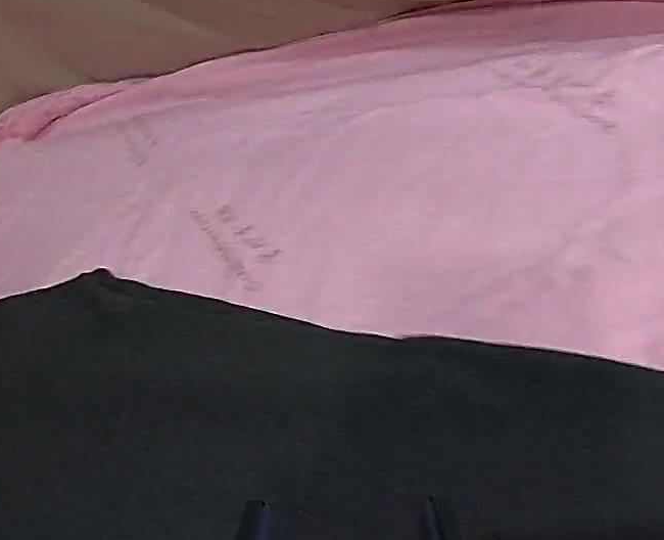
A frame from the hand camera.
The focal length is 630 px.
If I drew a straight line from the point at <90, 453> to the pink sheet located at <653, 188>, how long would it be?
Options: 577 mm | 296 mm | 152 mm
296 mm
Give the depth of the pink sheet located at <653, 188> relative to the camera.
Options: 176 mm | 113 mm | 276 mm
276 mm
What's the camera depth reading for the point at <90, 453>?
Options: 135 mm | 268 mm | 68 mm
268 mm
Depth estimate for the point at <21, 359>, please.
Options: 170 mm | 477 mm | 240 mm | 338 mm
338 mm
how about the point at <525, 59>, is it farther than 200 mm from the camera
Options: No | Yes
Yes
Taking depth into account, what's the distance between the point at <21, 359> and the point at <525, 59>?
Options: 368 mm | 193 mm | 701 mm | 102 mm
368 mm
How far does the camera sit from the point at <620, 200>?
Options: 426 mm | 277 mm
277 mm
